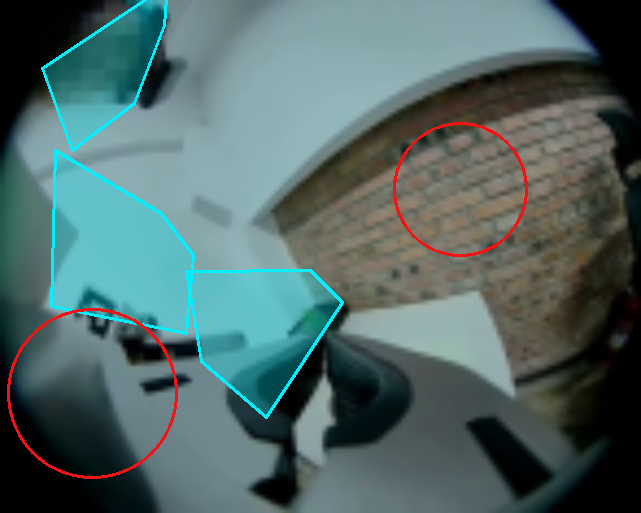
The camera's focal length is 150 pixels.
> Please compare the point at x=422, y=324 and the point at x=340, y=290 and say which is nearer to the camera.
point at x=422, y=324
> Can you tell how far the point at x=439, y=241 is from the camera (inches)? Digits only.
18.1
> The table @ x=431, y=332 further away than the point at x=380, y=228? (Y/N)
N
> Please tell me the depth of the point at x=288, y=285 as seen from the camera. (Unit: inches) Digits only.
33.5
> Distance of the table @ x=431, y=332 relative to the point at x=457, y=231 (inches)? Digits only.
14.0
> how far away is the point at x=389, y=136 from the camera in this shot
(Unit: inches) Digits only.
17.0
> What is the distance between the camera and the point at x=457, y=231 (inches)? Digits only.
16.3
